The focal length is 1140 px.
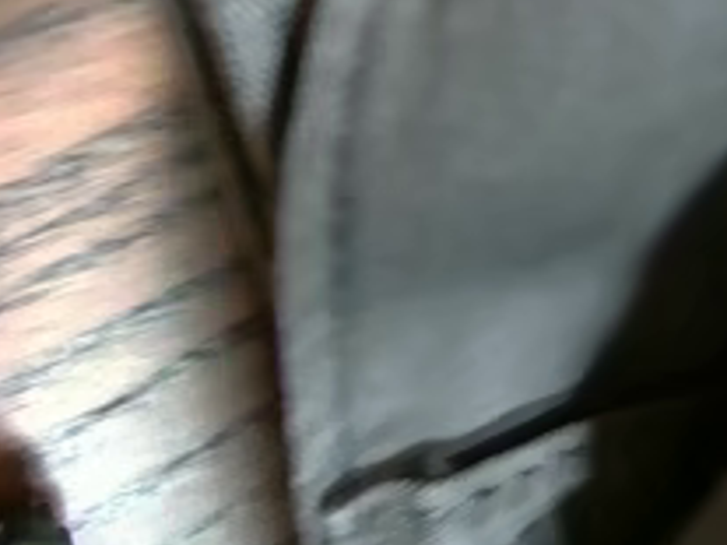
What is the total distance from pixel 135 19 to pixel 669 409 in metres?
0.060

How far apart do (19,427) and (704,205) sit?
2.34 inches

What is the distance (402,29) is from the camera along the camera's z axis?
0.275 ft

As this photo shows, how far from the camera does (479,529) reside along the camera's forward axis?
11.2 centimetres

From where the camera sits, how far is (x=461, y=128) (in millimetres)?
88

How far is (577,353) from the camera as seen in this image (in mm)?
105

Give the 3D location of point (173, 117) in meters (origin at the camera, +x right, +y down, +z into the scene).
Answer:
(-0.014, -0.012, 0.092)

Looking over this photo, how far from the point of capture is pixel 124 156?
0.092 meters

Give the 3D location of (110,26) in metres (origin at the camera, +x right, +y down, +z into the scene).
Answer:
(-0.018, -0.018, 0.087)

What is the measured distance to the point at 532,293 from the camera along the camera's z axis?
100mm

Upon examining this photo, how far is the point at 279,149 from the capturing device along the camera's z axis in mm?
90

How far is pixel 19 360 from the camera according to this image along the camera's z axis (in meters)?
0.098

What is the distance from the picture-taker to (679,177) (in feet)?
0.311

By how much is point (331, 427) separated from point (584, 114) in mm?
35

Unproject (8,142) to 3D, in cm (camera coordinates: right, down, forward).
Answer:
(-2.5, -1.0, 8.9)

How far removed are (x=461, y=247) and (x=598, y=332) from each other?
0.060 ft
